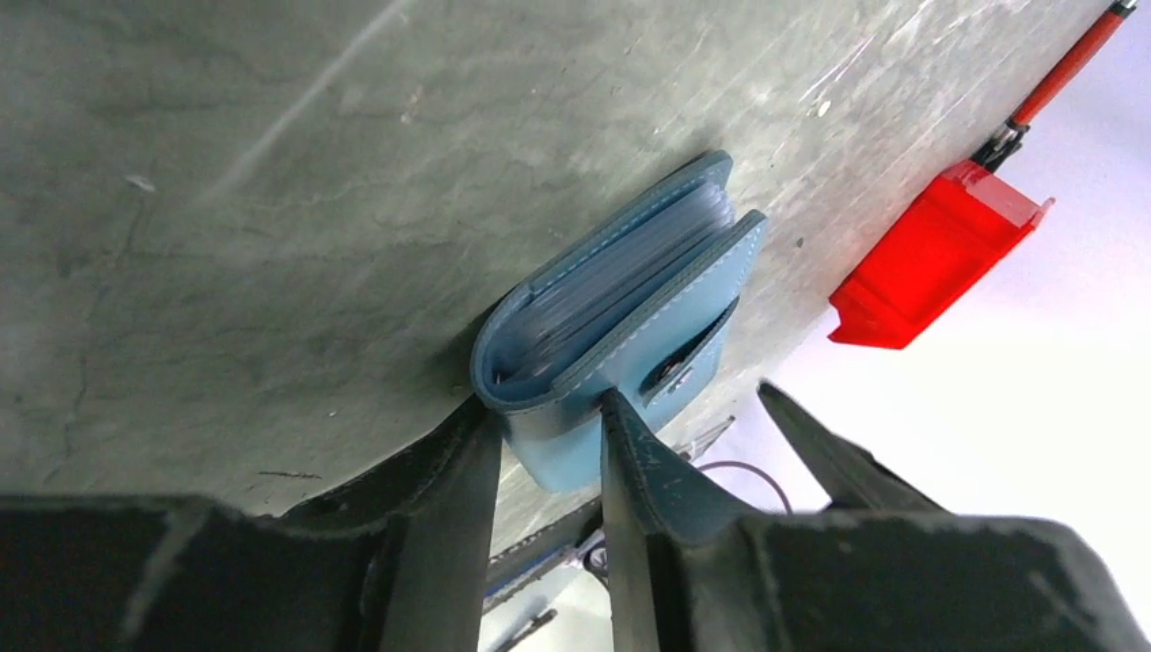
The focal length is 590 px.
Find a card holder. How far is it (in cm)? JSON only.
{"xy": [645, 352], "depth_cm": 14.0}
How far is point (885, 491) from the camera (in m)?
0.173
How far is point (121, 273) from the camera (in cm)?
6.1
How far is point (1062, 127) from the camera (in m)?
0.647
